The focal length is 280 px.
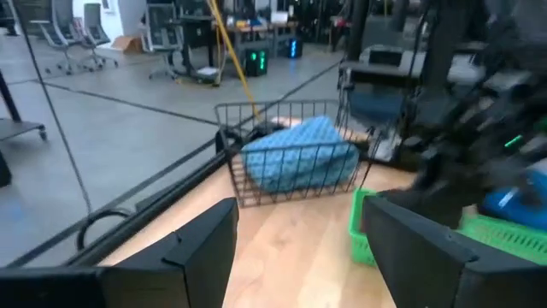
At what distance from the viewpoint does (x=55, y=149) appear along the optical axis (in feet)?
8.156

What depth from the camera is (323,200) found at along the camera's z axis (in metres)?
0.520

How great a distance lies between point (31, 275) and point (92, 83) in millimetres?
5285

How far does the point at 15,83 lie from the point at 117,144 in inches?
103.52

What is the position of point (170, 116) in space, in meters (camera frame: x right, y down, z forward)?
(-1.250, -0.479, 3.282)

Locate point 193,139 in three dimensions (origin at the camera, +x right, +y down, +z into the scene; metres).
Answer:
(-0.823, -0.173, 2.777)

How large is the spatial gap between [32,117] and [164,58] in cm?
280.7

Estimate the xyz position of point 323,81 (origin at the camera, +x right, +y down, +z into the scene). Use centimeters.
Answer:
(88.5, -139.5, 512.5)

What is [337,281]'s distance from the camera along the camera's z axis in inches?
14.27

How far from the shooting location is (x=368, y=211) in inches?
3.99

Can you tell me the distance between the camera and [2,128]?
2.515m

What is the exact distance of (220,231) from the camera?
8.1 centimetres

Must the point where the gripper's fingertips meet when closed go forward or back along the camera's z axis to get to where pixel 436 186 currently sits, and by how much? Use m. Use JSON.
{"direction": "forward", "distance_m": 0.215}

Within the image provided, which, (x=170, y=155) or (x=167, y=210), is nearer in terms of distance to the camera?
(x=167, y=210)

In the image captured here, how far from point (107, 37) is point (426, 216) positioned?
6.076 metres

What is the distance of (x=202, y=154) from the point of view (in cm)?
251.5

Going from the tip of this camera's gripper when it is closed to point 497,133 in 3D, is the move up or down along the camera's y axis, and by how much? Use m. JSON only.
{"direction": "up", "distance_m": 0.045}

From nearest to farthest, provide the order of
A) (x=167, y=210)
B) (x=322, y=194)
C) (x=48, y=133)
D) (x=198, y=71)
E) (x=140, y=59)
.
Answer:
(x=167, y=210) → (x=322, y=194) → (x=48, y=133) → (x=198, y=71) → (x=140, y=59)

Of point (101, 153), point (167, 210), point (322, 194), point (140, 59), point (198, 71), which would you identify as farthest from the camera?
point (140, 59)

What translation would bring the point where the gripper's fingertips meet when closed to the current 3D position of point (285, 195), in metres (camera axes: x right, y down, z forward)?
(0.008, 0.054, 0.416)

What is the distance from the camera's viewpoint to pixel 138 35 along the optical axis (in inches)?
204.71

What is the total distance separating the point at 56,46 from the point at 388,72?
542.3cm

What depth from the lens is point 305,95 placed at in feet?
14.099

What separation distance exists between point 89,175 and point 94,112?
1.518 m

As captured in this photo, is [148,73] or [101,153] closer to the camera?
[101,153]

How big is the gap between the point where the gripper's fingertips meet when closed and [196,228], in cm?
4.6
